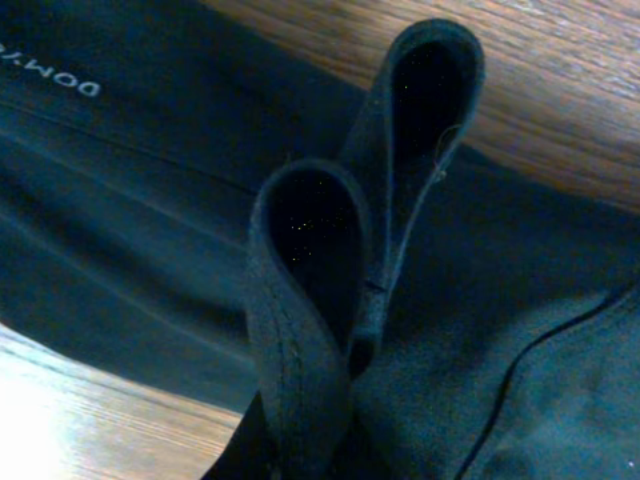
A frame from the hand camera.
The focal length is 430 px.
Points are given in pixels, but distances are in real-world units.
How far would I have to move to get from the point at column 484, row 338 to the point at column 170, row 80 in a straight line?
Roughly 15.7 cm in a straight line.
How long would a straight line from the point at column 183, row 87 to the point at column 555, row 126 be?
approx 13.2 cm
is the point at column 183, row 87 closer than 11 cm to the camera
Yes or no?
no
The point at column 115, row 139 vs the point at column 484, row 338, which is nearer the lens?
The nearer one is the point at column 115, row 139.
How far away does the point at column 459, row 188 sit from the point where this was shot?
About 16.3 cm.
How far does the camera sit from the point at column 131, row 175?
I'd say 15.2 cm.
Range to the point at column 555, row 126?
Close to 15.7 cm.
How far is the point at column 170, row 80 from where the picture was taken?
Around 14.6 cm.
